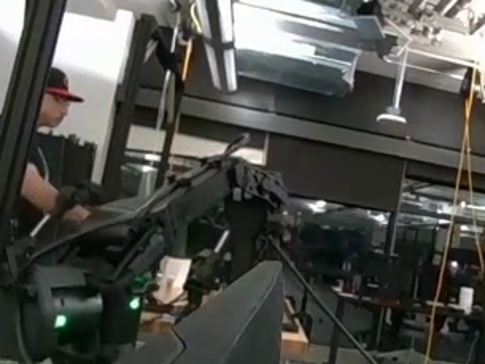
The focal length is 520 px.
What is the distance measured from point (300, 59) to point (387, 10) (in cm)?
95.8

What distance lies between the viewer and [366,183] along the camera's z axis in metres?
4.596

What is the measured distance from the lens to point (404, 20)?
3.614 m

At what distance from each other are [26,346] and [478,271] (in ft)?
14.992

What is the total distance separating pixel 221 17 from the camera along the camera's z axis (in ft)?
11.213

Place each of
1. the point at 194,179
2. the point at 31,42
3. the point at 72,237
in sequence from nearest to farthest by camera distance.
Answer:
the point at 72,237 < the point at 194,179 < the point at 31,42

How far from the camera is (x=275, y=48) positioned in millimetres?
4265

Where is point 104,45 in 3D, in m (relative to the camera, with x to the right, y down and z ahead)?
(-0.937, -0.955, 3.893)

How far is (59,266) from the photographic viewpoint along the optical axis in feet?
1.601

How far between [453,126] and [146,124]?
2739mm

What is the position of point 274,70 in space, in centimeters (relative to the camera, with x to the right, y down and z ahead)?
(29.8, -98.4, 463.4)

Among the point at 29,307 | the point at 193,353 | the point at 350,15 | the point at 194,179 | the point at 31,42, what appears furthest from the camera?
the point at 350,15

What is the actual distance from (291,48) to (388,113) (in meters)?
1.143

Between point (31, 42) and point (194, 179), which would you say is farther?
point (31, 42)

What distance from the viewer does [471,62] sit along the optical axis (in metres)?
4.065

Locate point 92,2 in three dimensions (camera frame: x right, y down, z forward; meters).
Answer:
(-1.042, -1.291, 4.021)

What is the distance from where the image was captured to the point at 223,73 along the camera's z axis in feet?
14.407

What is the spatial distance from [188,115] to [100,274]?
440.6cm

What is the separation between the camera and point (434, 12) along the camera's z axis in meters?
3.538

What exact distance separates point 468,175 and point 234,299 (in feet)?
16.130

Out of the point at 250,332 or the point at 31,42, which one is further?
the point at 31,42

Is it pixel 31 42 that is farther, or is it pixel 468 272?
pixel 468 272

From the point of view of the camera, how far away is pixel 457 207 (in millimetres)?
4483
